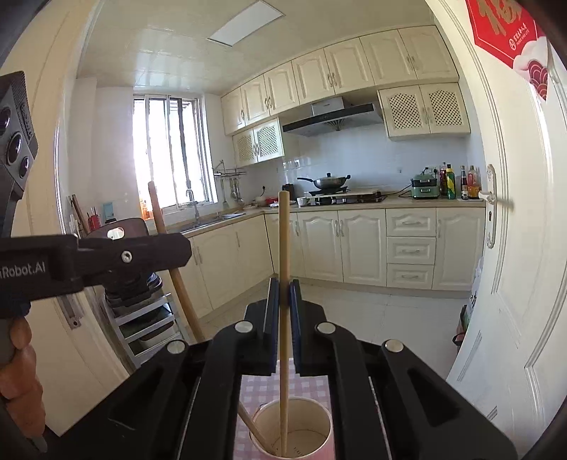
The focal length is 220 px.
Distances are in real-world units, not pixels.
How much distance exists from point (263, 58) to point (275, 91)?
390 millimetres

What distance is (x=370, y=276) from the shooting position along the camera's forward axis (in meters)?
1.73

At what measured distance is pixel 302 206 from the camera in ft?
6.74

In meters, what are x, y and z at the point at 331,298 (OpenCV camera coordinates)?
(0.425, 0.587, 1.802)

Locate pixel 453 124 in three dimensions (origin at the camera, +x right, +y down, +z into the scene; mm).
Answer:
(1359, -847, 1188)

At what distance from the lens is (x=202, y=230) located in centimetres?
165.5

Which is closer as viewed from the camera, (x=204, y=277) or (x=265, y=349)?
(x=265, y=349)

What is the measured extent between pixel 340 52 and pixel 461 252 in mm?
1946

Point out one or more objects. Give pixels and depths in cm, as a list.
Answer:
- metal rack (142, 318): 72.8 cm

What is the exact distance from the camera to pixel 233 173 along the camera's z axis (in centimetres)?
259.7

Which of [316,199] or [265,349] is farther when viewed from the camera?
[316,199]

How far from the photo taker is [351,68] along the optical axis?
1439 millimetres

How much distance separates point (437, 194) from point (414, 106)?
744 mm

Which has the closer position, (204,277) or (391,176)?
(204,277)

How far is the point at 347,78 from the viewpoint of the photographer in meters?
1.50

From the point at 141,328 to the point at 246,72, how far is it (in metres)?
2.46

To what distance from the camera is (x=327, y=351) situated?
7.2 cm

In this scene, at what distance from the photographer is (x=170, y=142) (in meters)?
2.02
